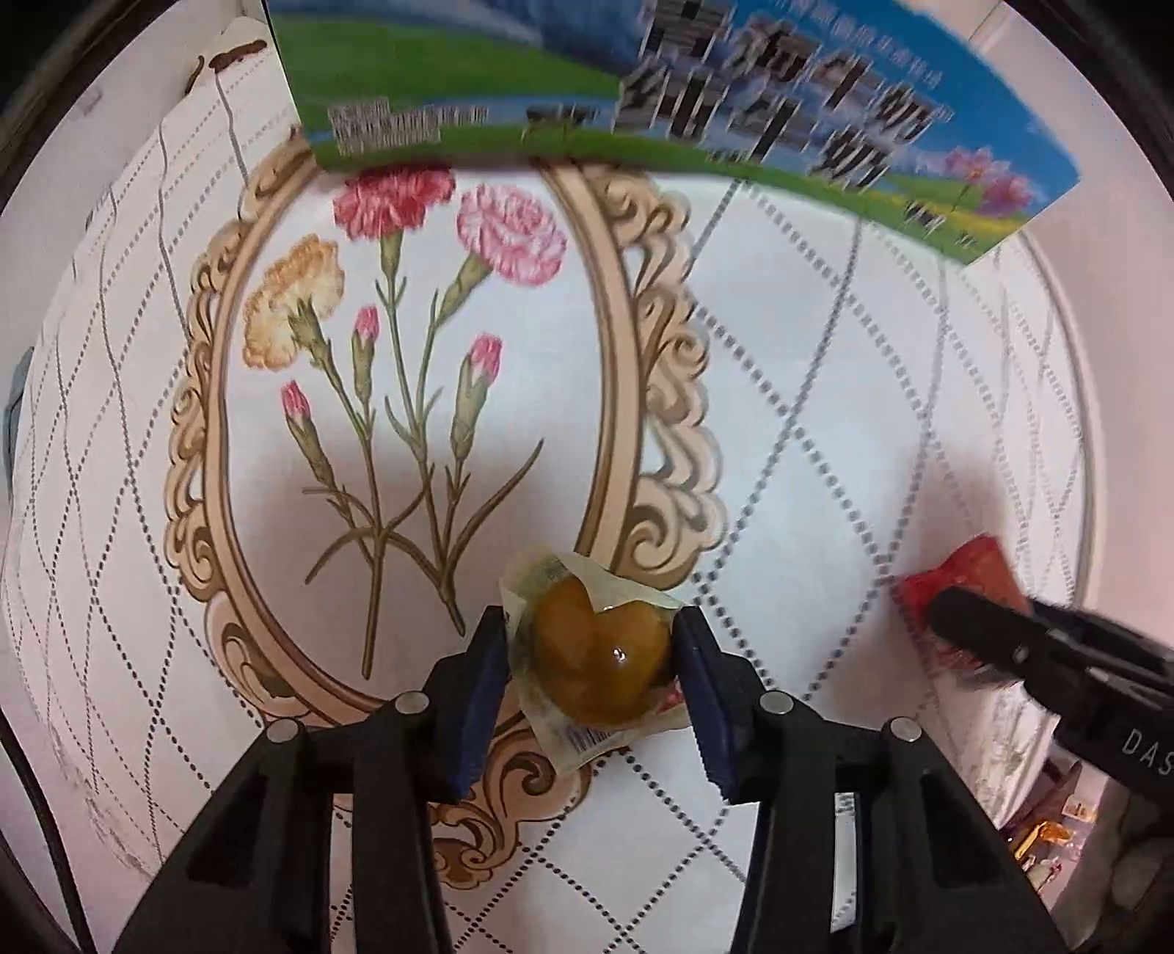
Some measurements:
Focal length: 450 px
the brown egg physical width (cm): 3.7
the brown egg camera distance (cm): 10.3
